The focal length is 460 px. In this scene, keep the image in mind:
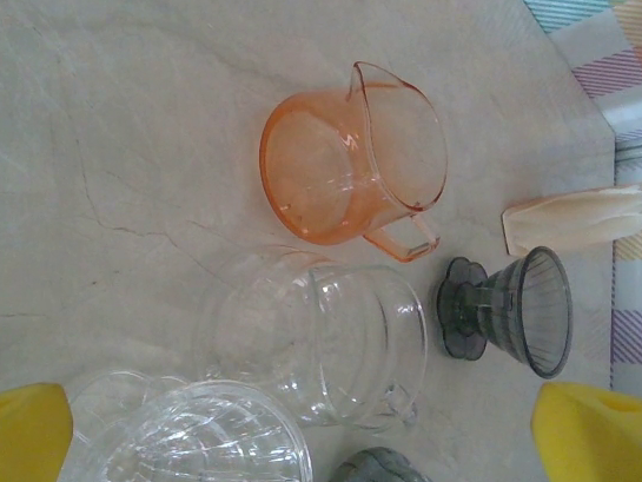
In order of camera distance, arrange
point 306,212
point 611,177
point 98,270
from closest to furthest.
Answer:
point 98,270 → point 306,212 → point 611,177

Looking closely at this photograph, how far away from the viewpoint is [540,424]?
9.4cm

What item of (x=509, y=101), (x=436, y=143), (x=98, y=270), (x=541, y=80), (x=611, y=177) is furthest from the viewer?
(x=611, y=177)

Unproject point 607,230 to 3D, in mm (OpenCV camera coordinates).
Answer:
(296, -11, 490)

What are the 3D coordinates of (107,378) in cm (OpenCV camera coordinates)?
(-10.5, 6.8, 22.2)

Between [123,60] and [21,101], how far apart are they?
0.187ft

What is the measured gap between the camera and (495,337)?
38.6 centimetres

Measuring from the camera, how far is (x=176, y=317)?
0.25 metres

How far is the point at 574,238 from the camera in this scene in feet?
1.64

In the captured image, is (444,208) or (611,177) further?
(611,177)

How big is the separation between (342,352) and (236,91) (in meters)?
0.19

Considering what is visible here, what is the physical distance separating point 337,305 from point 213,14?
210 mm

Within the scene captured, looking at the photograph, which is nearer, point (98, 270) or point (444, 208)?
point (98, 270)

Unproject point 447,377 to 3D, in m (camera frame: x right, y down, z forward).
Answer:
(0.113, 0.123, 0.424)

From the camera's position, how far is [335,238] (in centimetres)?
32.8

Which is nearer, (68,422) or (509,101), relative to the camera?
(68,422)

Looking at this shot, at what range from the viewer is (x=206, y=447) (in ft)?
0.81

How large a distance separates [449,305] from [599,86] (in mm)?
557

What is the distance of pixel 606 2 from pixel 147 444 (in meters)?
0.71

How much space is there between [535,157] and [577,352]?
0.27 metres

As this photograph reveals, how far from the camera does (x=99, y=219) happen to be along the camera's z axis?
225 millimetres

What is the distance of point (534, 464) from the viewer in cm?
53.0

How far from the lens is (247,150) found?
0.953 feet
